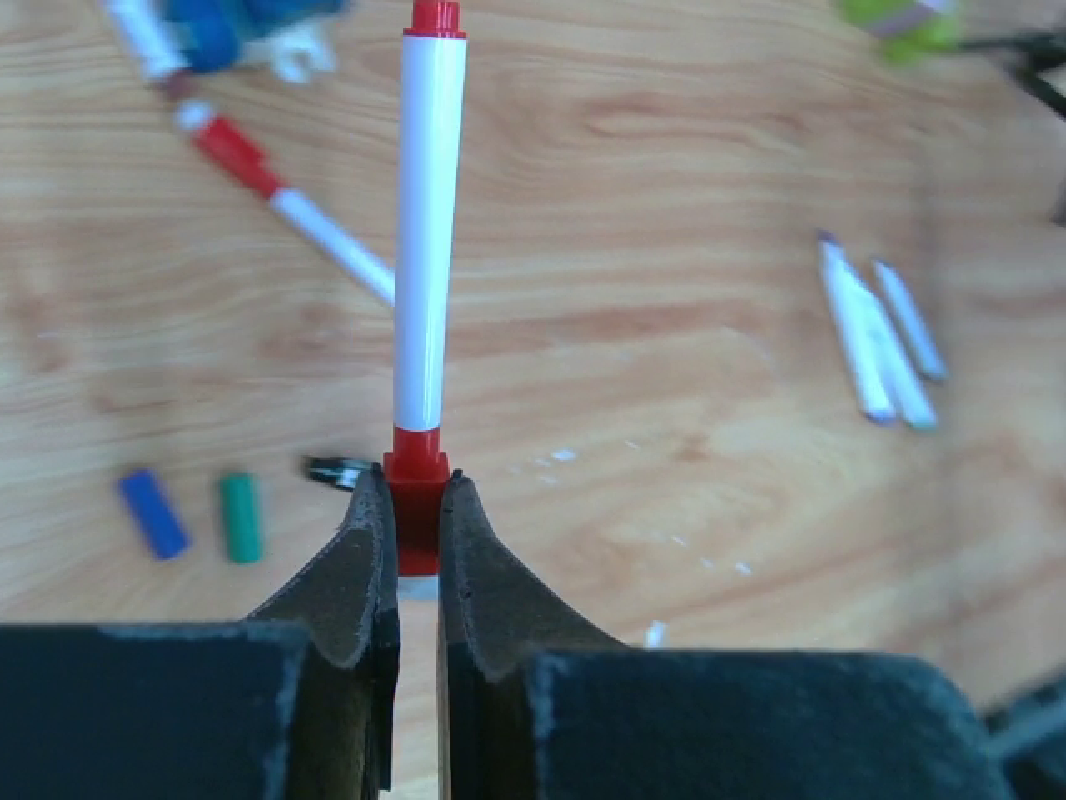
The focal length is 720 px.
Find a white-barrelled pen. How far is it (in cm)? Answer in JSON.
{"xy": [895, 287], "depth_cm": 40.8}
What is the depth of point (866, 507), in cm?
40.6
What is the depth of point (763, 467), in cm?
36.9
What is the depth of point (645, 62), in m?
0.336
